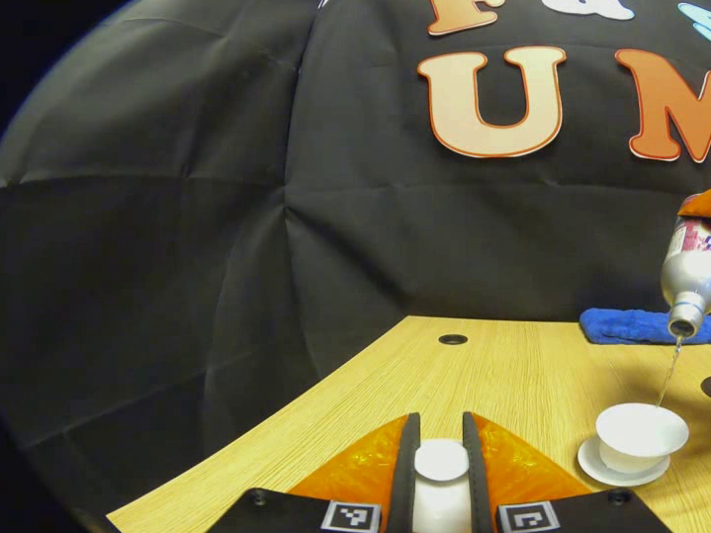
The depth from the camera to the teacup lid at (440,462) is 90 mm.
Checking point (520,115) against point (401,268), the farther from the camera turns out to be point (401,268).
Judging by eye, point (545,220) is 529 mm from the camera.
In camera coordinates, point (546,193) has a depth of 516 mm.
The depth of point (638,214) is 423 mm.
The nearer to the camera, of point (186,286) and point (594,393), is point (594,393).
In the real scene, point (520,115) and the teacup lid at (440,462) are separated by 662 mm, point to point.
